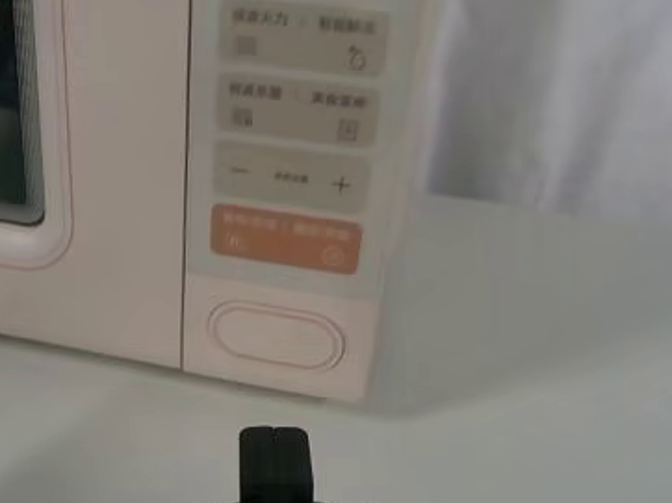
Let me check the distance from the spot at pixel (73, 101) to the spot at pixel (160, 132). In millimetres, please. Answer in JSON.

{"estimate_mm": 37}

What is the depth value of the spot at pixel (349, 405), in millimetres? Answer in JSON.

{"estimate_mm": 343}

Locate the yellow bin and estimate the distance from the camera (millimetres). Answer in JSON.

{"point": null, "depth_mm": null}

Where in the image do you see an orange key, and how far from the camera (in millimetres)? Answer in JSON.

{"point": [288, 238], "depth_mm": 287}

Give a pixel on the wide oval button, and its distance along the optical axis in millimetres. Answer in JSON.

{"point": [275, 338], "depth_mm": 311}

